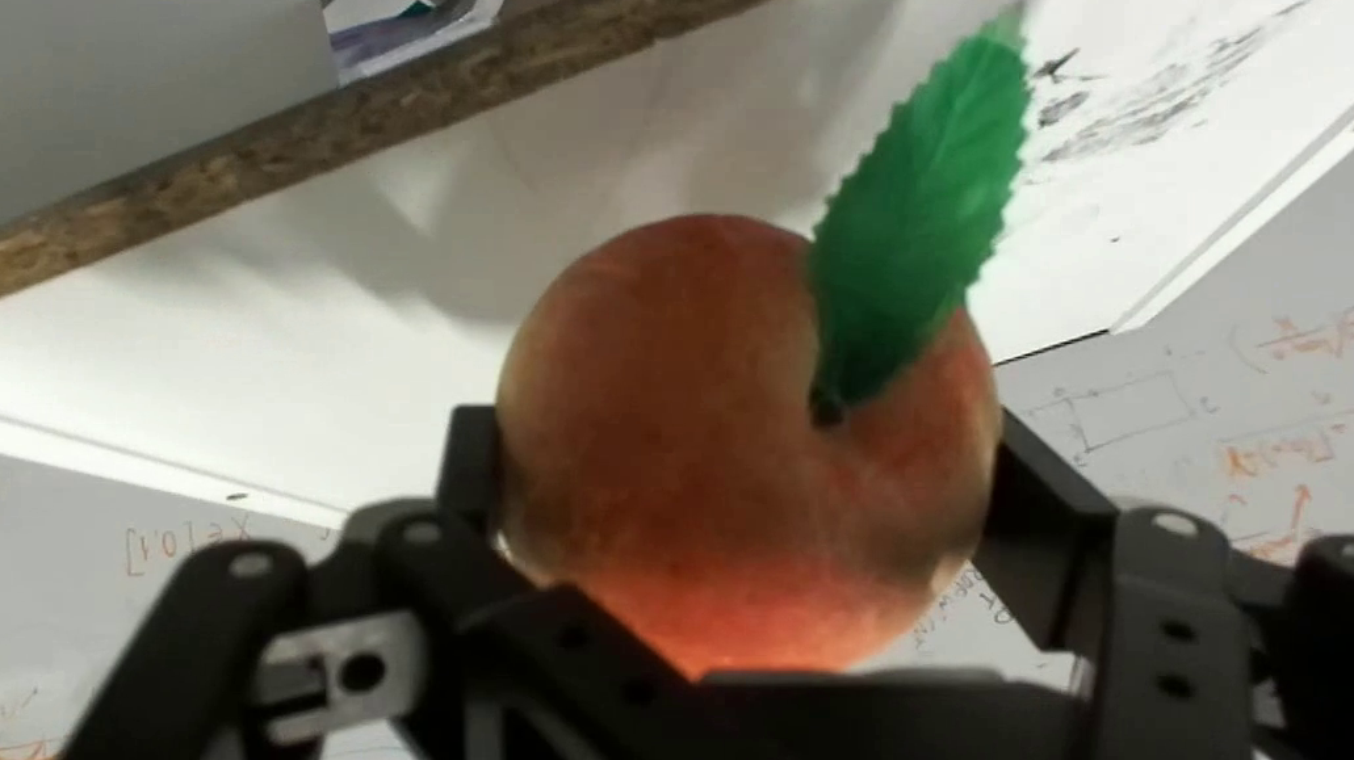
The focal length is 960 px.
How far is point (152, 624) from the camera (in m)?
0.100
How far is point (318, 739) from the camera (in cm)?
11.7
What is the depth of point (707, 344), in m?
0.128
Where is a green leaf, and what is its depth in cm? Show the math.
Location: (909, 227)
Endpoints: (857, 166), (988, 258)
Apparent span = sqrt((988 - 857)^2 + (258 - 166)^2) = 160 px
True span: about 1.9 cm
Distance = focal length * true span / apparent span = 960 * 1.9 / 160 = 11.4 cm
